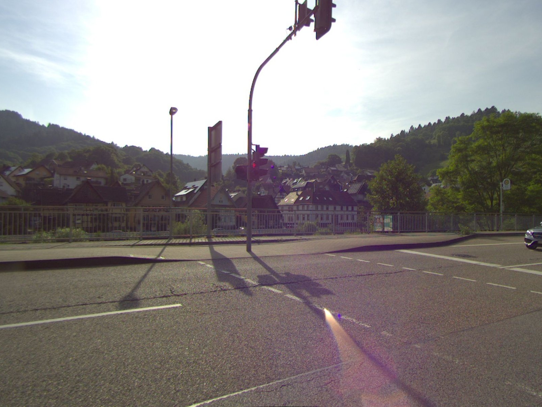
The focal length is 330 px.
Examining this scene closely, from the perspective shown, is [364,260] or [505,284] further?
[364,260]

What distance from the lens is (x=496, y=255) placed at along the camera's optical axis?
33.7ft

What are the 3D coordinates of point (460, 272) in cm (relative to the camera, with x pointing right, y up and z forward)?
(439, -153, 748)

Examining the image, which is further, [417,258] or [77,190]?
[77,190]

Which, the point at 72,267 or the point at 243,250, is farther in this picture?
the point at 243,250

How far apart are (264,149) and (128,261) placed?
17.4ft

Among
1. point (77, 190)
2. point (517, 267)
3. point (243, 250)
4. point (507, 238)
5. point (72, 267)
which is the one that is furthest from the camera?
point (77, 190)

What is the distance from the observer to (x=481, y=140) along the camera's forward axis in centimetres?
2930

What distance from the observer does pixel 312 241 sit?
42.6 feet

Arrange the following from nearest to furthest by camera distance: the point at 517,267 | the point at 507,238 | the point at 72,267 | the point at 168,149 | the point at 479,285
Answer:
the point at 479,285 → the point at 72,267 → the point at 517,267 → the point at 168,149 → the point at 507,238

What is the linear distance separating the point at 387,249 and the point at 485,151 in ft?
75.2

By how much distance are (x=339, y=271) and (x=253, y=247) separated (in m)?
4.39

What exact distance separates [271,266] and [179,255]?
2.83 metres

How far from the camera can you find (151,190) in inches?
2981

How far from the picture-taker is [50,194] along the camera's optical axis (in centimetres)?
6842

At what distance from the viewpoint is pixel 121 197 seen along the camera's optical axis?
70.1 m

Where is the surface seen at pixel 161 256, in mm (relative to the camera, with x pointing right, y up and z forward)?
(-2887, -1349, 8994)

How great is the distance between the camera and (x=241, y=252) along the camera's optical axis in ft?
33.3

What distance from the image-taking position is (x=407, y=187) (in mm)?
25934

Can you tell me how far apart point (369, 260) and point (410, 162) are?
1917 cm

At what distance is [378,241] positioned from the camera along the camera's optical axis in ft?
40.7

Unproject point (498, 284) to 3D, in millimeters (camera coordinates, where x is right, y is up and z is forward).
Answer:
(4544, -1552, 6419)

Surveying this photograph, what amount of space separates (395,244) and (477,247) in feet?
11.0
